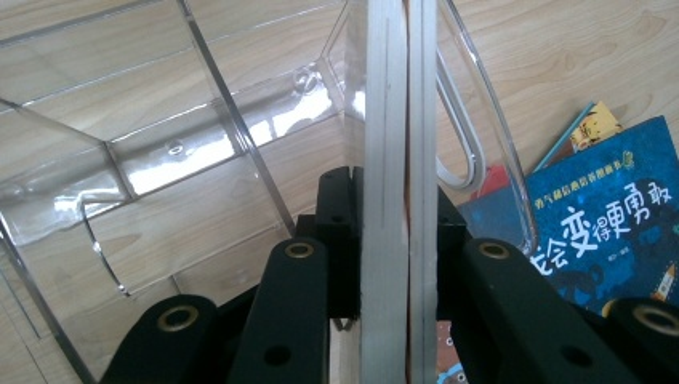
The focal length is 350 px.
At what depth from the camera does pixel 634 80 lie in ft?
1.08

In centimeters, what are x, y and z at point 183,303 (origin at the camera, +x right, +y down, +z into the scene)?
(-2.9, 2.0, 6.3)

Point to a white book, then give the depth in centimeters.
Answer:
(396, 160), 7.3 centimeters

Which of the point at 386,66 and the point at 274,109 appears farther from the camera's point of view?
the point at 274,109

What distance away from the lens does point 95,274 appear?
0.736ft

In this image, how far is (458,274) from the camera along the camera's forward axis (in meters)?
0.08

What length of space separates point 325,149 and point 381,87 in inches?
7.44

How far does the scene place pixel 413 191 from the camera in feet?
0.24

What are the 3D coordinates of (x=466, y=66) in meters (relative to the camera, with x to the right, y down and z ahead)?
(0.046, -0.046, 0.126)

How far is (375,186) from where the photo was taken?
0.238 ft

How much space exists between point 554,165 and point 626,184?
0.246 ft

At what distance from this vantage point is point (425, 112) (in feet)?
0.24

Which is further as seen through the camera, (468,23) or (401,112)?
(468,23)

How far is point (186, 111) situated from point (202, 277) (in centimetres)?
11.5

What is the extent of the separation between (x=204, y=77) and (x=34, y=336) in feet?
0.65

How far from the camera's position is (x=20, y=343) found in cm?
21.4

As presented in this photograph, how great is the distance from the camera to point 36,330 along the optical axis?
21.5 centimetres

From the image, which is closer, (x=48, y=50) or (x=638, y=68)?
(x=48, y=50)

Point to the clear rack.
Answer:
[162,168]
